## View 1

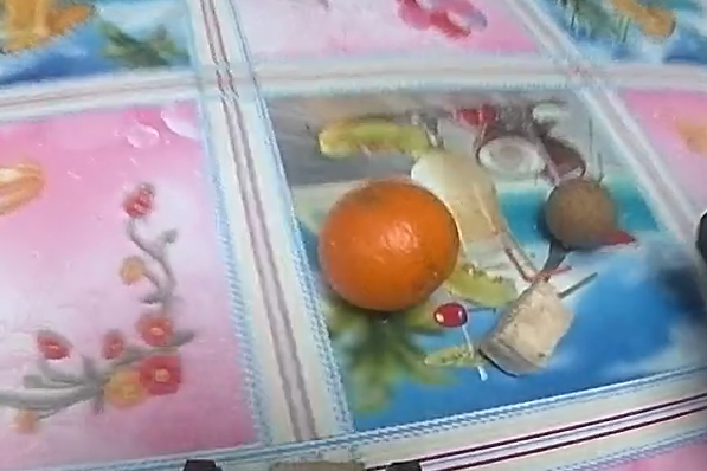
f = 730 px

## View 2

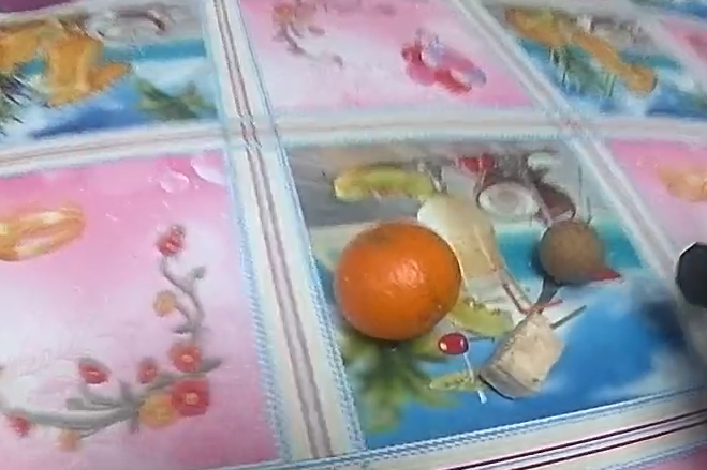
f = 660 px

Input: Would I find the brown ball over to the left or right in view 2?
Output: right
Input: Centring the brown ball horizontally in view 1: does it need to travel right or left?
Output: left
